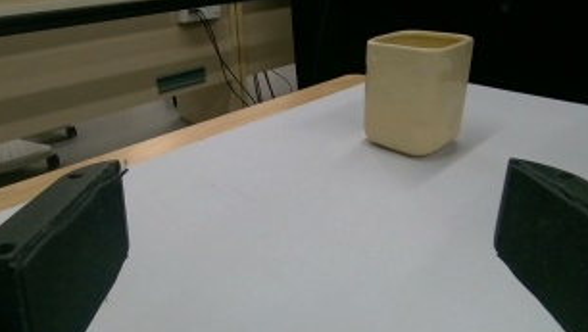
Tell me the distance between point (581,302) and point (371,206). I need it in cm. 27.3 cm
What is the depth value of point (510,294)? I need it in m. 0.262 m
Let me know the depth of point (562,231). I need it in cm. 8.2 cm
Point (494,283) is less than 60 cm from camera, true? yes
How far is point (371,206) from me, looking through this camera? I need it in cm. 35.1 cm
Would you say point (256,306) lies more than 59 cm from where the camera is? no
